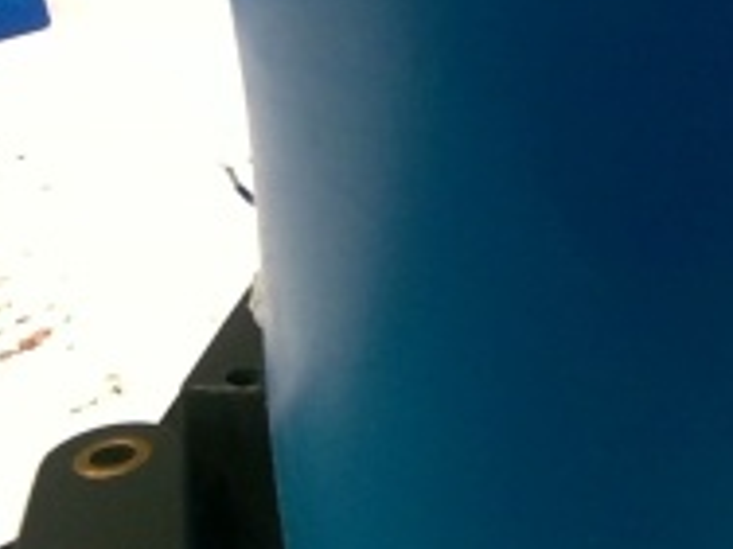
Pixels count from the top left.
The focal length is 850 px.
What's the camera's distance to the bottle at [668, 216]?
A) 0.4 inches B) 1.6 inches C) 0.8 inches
B) 1.6 inches
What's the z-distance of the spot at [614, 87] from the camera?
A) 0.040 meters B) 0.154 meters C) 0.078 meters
A) 0.040 meters
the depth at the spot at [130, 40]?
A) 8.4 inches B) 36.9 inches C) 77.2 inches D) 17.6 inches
D) 17.6 inches
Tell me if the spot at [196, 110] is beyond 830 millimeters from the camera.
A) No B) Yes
A) No
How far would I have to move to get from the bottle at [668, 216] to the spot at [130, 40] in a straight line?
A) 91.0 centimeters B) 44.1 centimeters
B) 44.1 centimeters
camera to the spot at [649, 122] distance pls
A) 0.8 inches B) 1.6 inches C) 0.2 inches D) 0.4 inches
B) 1.6 inches
